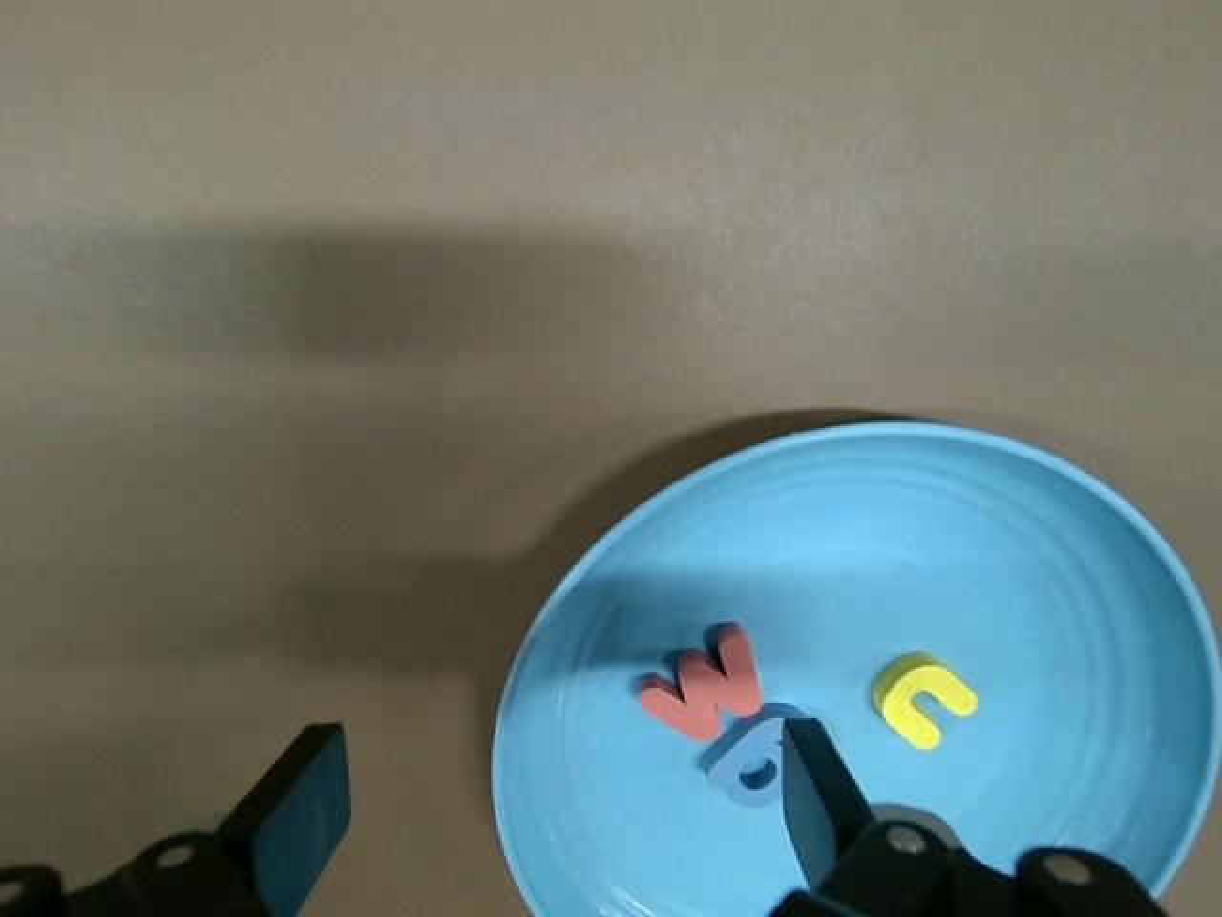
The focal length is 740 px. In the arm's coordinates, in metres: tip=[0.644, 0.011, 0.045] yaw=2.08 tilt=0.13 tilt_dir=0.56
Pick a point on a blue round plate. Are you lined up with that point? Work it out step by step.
Blue round plate: at (1070, 572)
Going straight down, the gripper lands at: (572, 652)
Error right in the picture ≈ 0.136 m
Error up in the picture ≈ 0.019 m
Picture right, in the arm's axes = (cos(yaw), sin(yaw)) = (cos(2.08), sin(2.08)) = (-0.487, 0.873)
Picture up, in the arm's axes = (-sin(yaw), cos(yaw)) = (-0.873, -0.487)
Move = error right · picture right + error up · picture up = 0.136 · (-0.487, 0.873) + 0.019 · (-0.873, -0.487) = (-0.083, 0.109) m
Goal = tip + move = (0.644, 0.011) + (-0.083, 0.109) = (0.561, 0.120) m
Length of the move = √((-0.083)² + 0.109²) = 0.137 m
Lined up (within 0.02 m)? 0.137 ≥ 0.02, so no
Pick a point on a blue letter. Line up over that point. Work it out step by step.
Blue letter: at (757, 757)
Going straight down, the gripper lands at: (572, 652)
Error right in the picture ≈ 0.052 m
Error up in the picture ≈ -0.037 m
Picture right, in the arm's axes = (cos(yaw), sin(yaw)) = (cos(2.08), sin(2.08)) = (-0.487, 0.873)
Picture up, in the arm's axes = (-sin(yaw), cos(yaw)) = (-0.873, -0.487)
Move = error right · picture right + error up · picture up = 0.052 · (-0.487, 0.873) + (-0.037) · (-0.873, -0.487) = (0.007, 0.063) m
Goal = tip + move = (0.644, 0.011) + (0.007, 0.063) = (0.651, 0.074) m
Length of the move = √(0.007² + 0.063²) = 0.063 m
Lined up before the move (within 0.02 m)? 0.063 ≥ 0.02, so no
